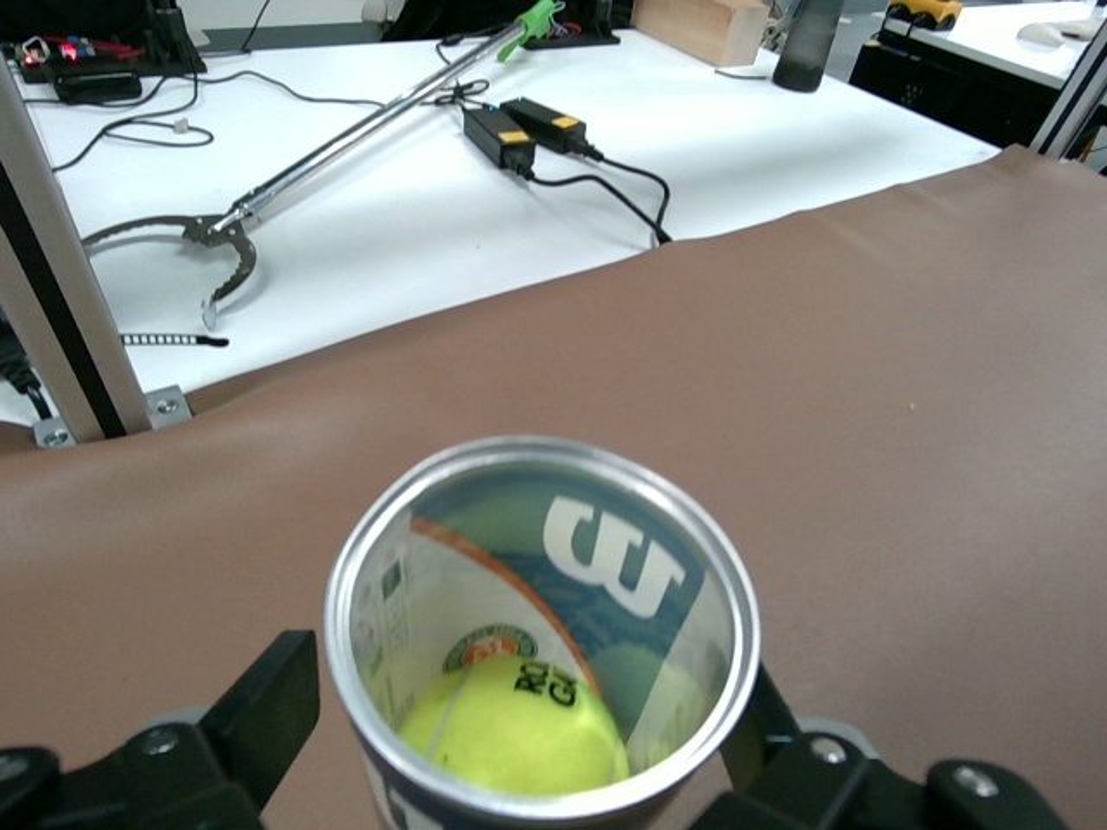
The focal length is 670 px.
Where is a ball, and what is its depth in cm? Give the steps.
Position in the image: (509, 725)
Edge pixels: (415, 705), (624, 746)
Size in the image = sqrt((624 - 415)^2 + (746 - 705)^2) = 213 px
Physical size ≈ 5.1 cm
Depth = focal length * physical size / size in the image = 670 * 5.1 / 213 = 16.0 cm
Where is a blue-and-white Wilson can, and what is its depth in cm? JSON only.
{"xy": [528, 545], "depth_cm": 16.3}
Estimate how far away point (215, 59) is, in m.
0.869
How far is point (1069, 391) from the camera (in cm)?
54.9
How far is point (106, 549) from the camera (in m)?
0.338
